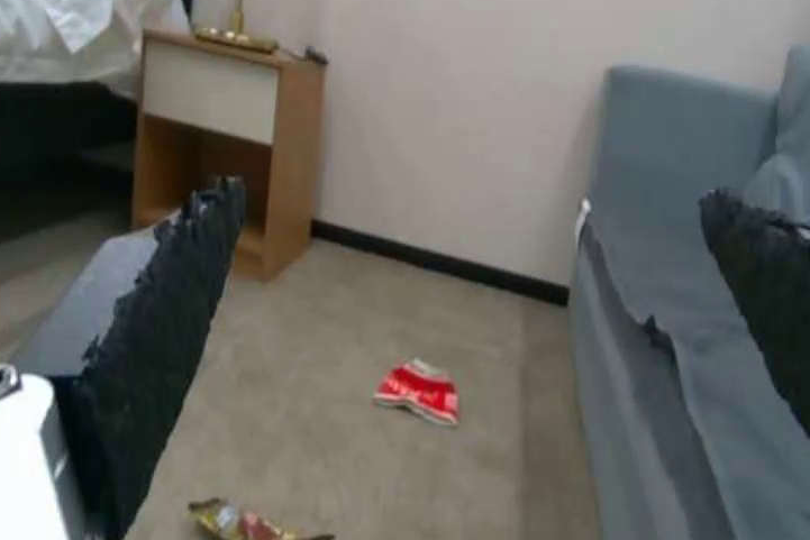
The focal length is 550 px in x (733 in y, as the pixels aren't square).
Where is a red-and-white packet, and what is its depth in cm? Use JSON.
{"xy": [419, 391], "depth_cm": 112.9}
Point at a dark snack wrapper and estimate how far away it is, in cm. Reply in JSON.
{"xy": [255, 528], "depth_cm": 75.0}
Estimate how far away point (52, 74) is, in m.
1.176
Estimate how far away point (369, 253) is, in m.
1.804
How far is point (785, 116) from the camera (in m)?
1.363
